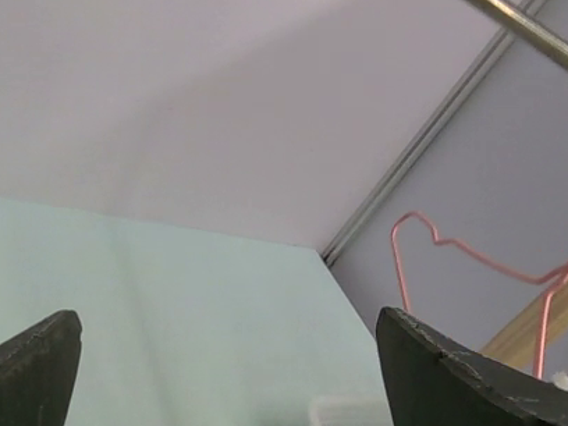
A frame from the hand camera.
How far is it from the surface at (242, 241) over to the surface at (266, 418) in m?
0.434

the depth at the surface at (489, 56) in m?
1.059

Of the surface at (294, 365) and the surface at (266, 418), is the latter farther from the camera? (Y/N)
N.

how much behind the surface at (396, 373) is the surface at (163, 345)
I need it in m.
0.622

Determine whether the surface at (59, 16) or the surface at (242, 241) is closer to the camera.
surface at (59, 16)

